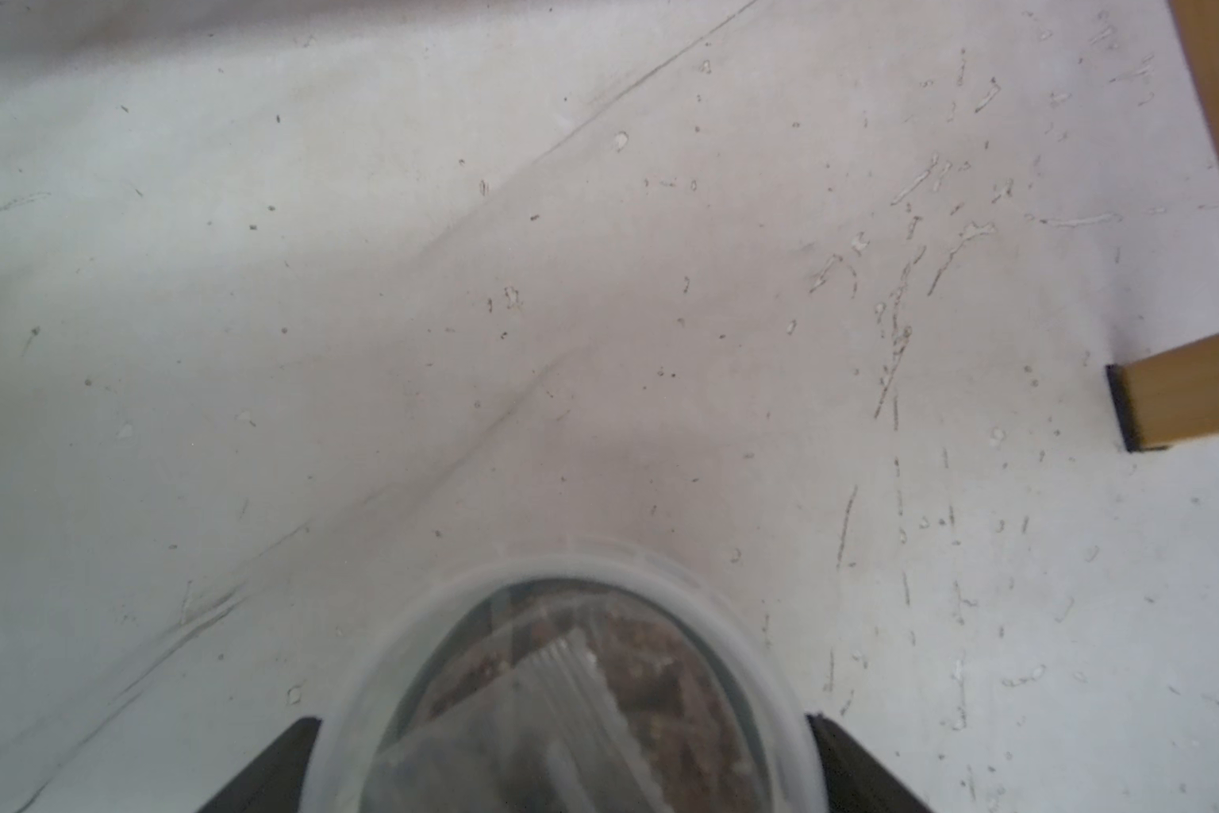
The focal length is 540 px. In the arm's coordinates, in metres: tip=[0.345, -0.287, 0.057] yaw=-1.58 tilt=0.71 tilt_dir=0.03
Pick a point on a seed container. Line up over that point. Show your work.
Seed container: pixel (562, 760)
Where the gripper would land: (570, 748)
Error right in the picture ≈ 0.000 m
Error up in the picture ≈ 0.005 m (measured in the arm's xy plane; from this camera angle, the point appears below the landing spot)
Picture right, in the arm's axes = (cos(yaw), sin(yaw)) = (cos(-1.58), sin(-1.58)) = (-0.009, -1.000)
Picture up, in the arm's axes = (-sin(yaw), cos(yaw)) = (1.000, -0.009)
Move = error right · picture right + error up · picture up = 0.000 · (-0.009, -1.000) + 0.005 · (1.000, -0.009) = (0.005, 0.000) m
New position = tip + move = (0.345, -0.287) + (0.005, 0.000) = (0.350, -0.287) m
Length of the move = √(0.005² + 0.000²) = 0.005 m
Already lined up (within 0.02 m)? 0.005 < 0.02, so yes
